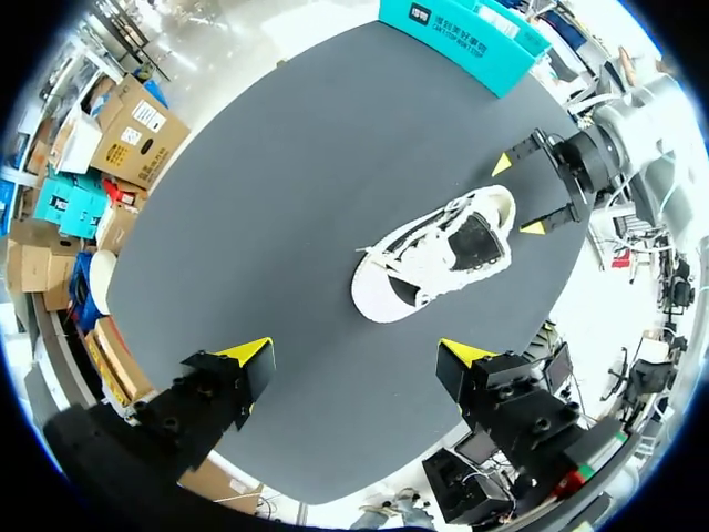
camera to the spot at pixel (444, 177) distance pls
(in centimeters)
~32.1 cm.
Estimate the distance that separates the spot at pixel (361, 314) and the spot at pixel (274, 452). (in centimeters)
~32.3 cm.
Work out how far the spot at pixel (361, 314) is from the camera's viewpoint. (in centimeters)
~31.3 cm.
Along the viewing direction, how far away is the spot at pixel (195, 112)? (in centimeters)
~107.5 cm.
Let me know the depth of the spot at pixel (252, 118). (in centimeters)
~31.6 cm.
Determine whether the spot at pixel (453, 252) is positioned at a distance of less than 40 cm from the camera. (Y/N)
Y.
